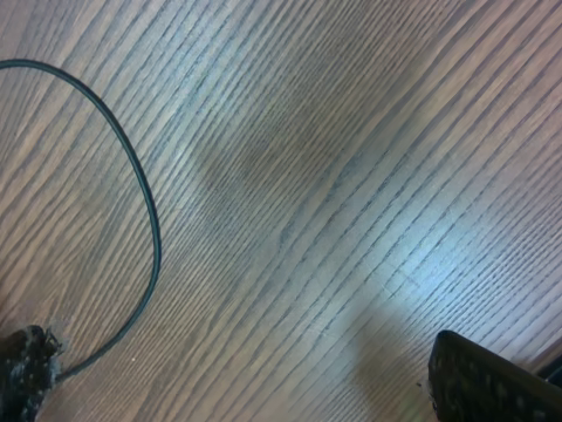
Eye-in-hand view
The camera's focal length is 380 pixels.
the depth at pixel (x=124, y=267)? About 243 mm.
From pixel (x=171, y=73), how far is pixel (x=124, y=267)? About 127 mm.
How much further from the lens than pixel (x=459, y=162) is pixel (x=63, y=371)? About 36 mm.
